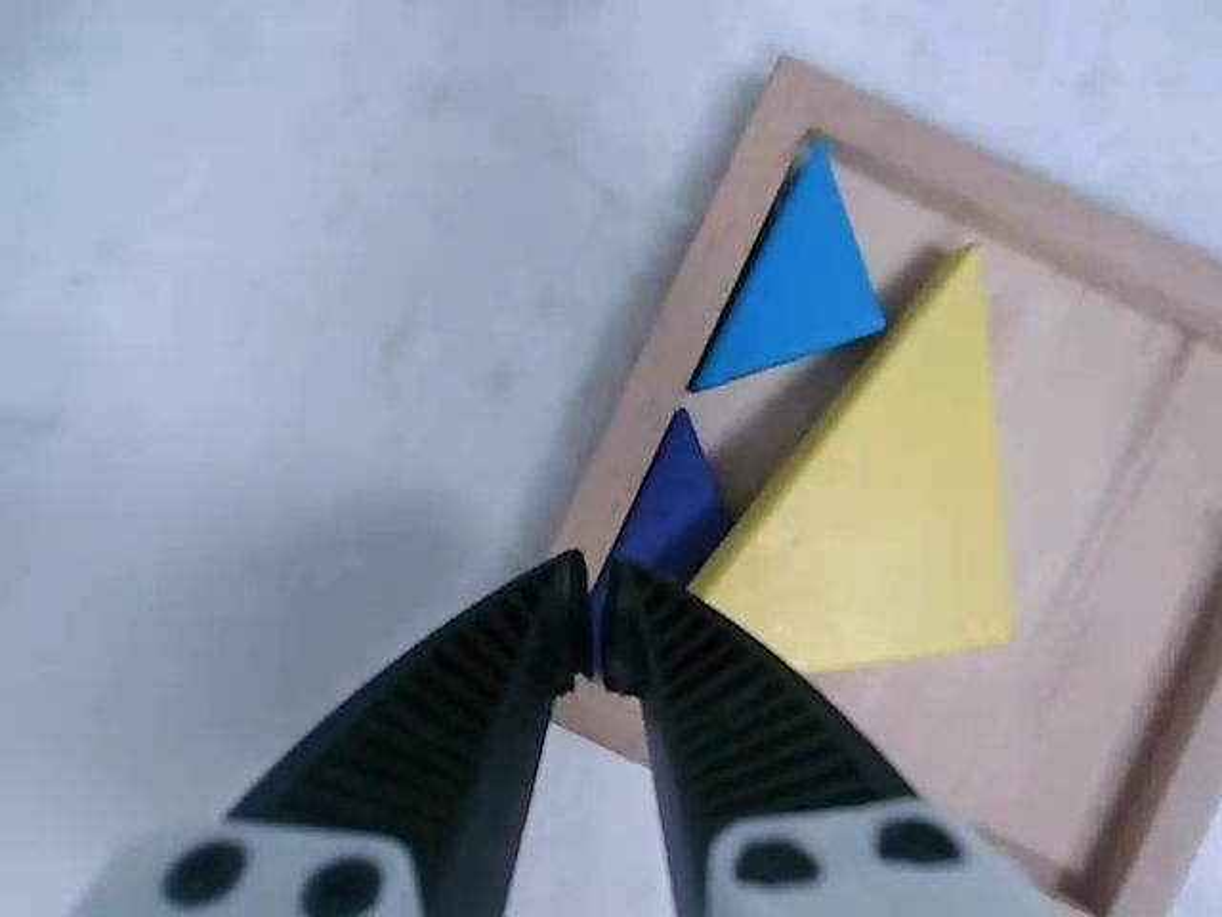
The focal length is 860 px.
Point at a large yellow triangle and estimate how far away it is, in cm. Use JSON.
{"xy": [881, 499], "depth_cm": 15.0}
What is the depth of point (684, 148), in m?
0.160
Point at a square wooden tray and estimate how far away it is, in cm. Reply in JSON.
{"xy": [1070, 763], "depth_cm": 16.1}
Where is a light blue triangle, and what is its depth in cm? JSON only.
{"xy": [804, 279], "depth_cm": 15.3}
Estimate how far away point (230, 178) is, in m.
0.158
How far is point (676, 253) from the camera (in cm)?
16.1
